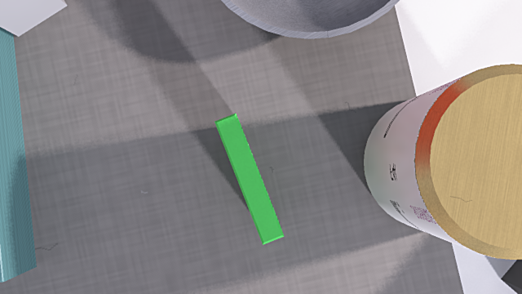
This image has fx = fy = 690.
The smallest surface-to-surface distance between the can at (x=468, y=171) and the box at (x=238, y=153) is 1.9in.
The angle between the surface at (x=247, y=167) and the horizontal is 0°.
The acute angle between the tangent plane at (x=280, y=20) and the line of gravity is 31°.
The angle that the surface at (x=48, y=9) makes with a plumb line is 0°.
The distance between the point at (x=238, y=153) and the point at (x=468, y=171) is 3.7in.
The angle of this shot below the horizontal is 88°.
